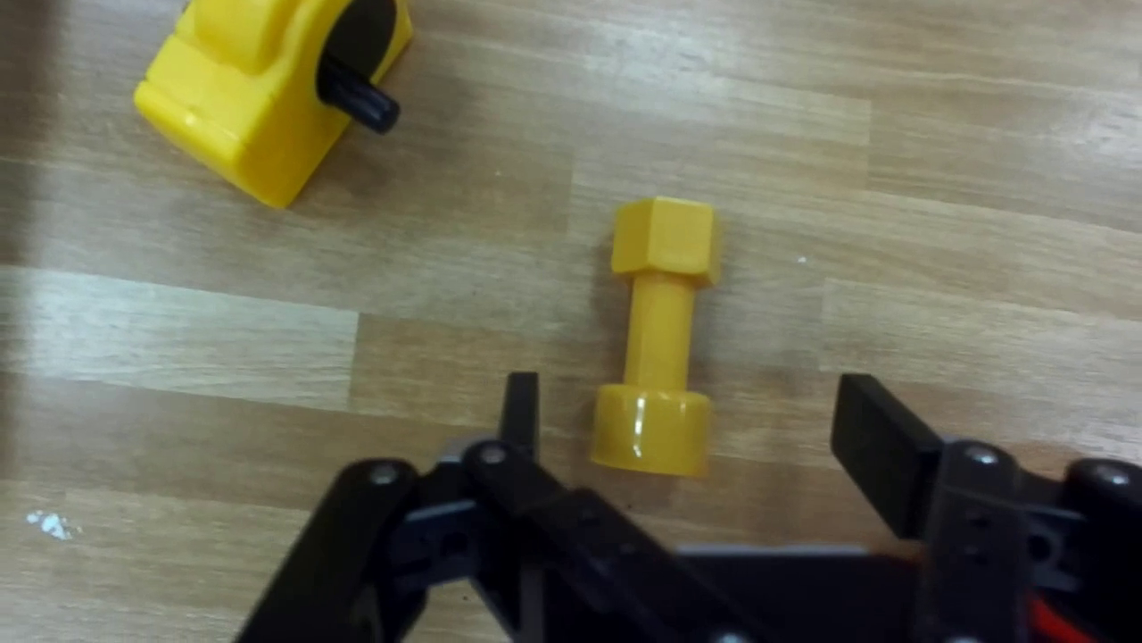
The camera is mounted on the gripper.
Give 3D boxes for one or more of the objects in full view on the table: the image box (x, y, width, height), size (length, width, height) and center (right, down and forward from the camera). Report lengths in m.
1. yellow plastic toy: [592, 197, 129, 279]; [0.065, 0.026, 0.026]; [0.021, 0.004, 0.170] m

